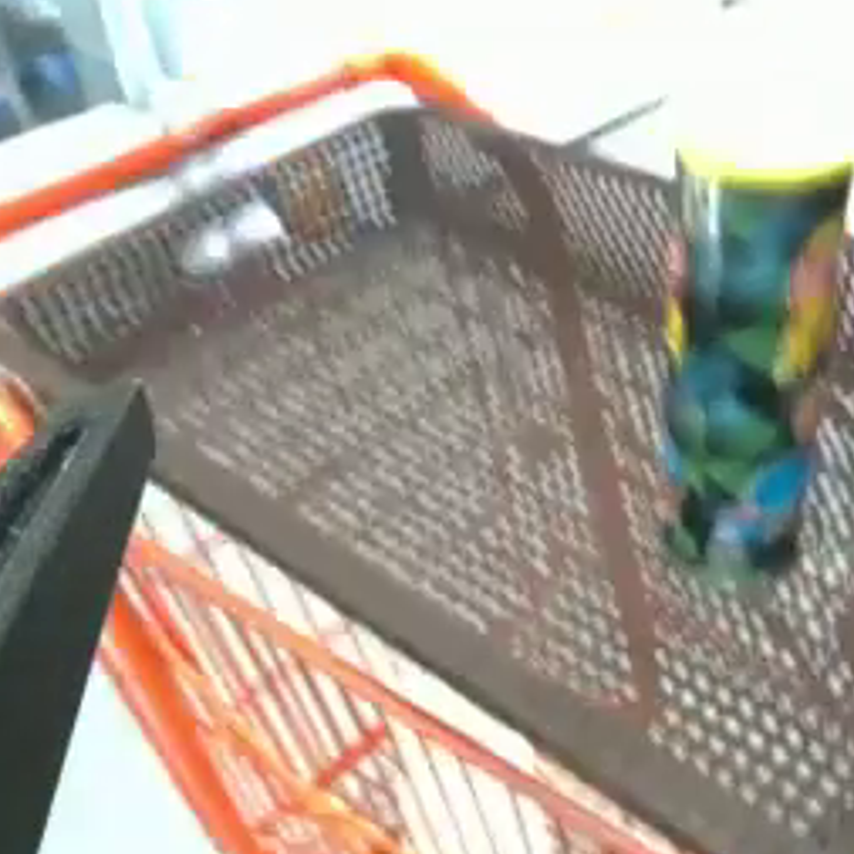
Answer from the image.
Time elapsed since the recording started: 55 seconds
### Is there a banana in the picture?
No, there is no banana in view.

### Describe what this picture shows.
A blurry, bright view of a brown perforated basket with orange bars around it, a clear container of colorful items with a yellow rim on the right, and a black gripper part on the left.

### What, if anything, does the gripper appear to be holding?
Nothing that can be seen

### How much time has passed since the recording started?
55 seconds have passed since the recording started.

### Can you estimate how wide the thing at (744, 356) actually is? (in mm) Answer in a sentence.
From the image, the width of the thing at (744, 356) is estimated at 56 millimeters.

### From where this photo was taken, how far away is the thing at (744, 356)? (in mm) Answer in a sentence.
Looking through the camera, the thing at (744, 356) is about 431 millimeters away.

